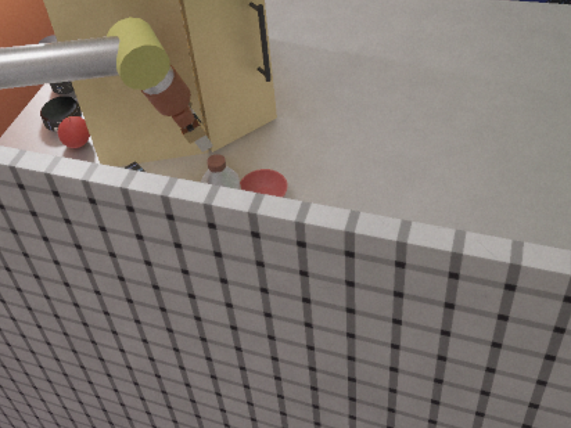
How far from the camera would you say pixel (266,175) is? Measure in m.
~1.30m
Work out how far the bowl at (265,183) is from the can at (58,111). Measure in m.
~0.49m
I need the actual distance from pixel (295,104) to pixel (266,175), not the on-screen one. Measure in m.
~0.23m
Let me know the depth of the can at (58,111). Measure in m.
~1.44m
Give the depth of the bowl at (265,183) relative to the camera. Measure in m.
~1.30m
What's the front-to-back distance from pixel (97,24) to pixel (295,104), relative to the camera? Measure in m.
~0.33m
